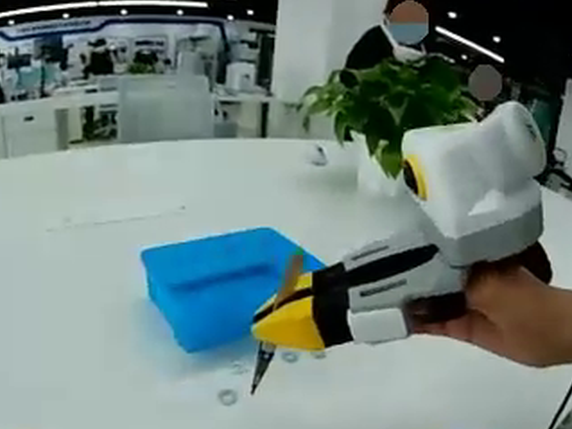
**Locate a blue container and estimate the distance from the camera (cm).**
(217, 284), 42 cm

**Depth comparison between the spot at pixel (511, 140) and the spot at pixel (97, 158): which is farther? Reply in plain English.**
Between the spot at pixel (97, 158) and the spot at pixel (511, 140), the one that lies farther from the camera is the spot at pixel (97, 158).

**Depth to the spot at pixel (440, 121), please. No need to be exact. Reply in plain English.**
From where the picture was taken, the spot at pixel (440, 121) is about 68 cm away.

